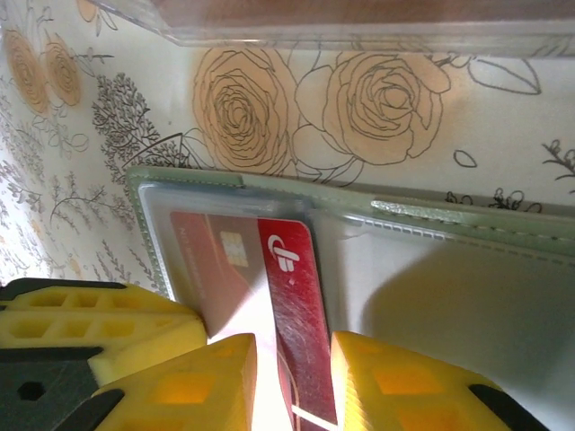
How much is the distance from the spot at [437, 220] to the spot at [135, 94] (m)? 0.110 metres
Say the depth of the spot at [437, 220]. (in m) 0.073 metres
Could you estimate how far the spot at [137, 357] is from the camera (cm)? 10.4 centimetres
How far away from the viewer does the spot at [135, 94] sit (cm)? 12.5 centimetres
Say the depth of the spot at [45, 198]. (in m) 0.231 metres
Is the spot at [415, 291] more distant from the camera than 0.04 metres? yes
